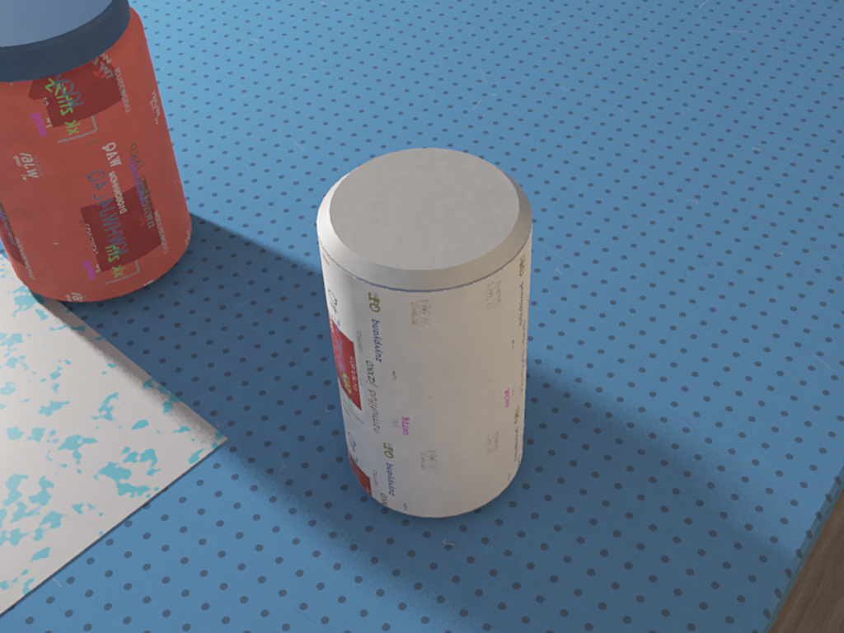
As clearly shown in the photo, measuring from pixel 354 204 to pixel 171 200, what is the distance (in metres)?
0.167

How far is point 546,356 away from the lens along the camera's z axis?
45.6cm

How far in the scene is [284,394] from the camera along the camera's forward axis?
446 millimetres

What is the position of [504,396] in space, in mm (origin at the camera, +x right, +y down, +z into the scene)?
(27, 26, 365)

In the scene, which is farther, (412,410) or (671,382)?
(671,382)

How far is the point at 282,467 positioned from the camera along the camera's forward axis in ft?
1.379

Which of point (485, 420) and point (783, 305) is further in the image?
point (783, 305)

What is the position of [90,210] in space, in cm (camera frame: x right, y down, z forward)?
(-13.4, -4.3, 44.7)

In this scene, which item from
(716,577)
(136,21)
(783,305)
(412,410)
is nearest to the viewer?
(412,410)

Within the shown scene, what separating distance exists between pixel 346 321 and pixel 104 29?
16.1cm

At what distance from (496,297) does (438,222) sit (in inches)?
1.13

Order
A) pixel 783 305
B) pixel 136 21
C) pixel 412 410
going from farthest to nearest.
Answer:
pixel 783 305 → pixel 136 21 → pixel 412 410

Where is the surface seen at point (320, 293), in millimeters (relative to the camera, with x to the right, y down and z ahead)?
(-45, -10, 487)

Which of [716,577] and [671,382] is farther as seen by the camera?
[671,382]

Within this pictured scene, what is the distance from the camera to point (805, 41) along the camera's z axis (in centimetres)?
61.5

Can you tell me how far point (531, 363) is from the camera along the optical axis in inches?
17.84

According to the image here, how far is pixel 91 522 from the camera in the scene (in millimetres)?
405

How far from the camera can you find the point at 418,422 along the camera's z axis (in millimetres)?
358

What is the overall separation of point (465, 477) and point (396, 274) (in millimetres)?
97

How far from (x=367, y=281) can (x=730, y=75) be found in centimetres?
35.0

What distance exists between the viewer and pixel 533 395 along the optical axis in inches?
17.36

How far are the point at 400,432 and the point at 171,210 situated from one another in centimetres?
17.6

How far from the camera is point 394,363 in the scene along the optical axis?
1.117 ft
